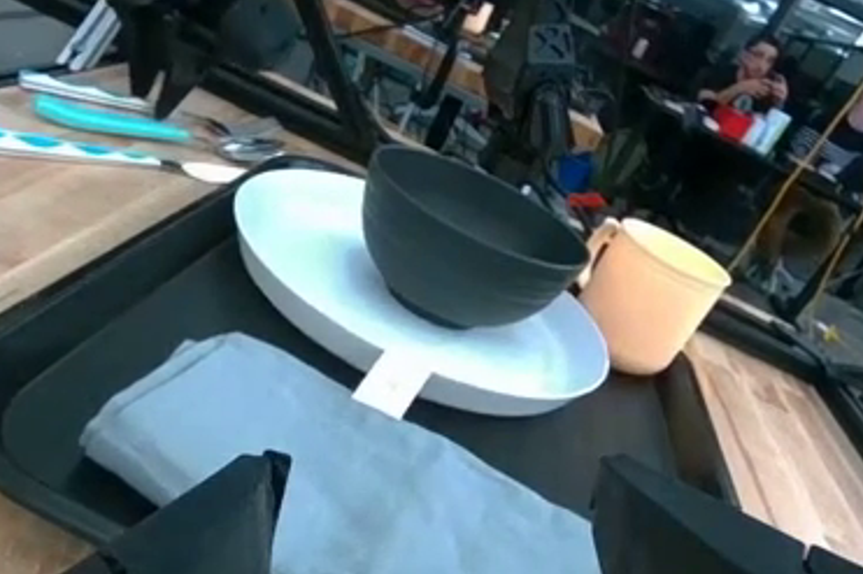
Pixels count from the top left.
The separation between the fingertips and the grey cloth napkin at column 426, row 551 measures 20.0 cm.
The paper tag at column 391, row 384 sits 36.4 cm from the camera.
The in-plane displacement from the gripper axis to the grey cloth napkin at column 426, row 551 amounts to 0.8 cm to the right and 11.9 cm down.
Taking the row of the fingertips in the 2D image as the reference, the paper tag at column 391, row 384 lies above it.
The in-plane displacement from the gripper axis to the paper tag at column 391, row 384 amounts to 0.5 cm to the left and 8.1 cm down.
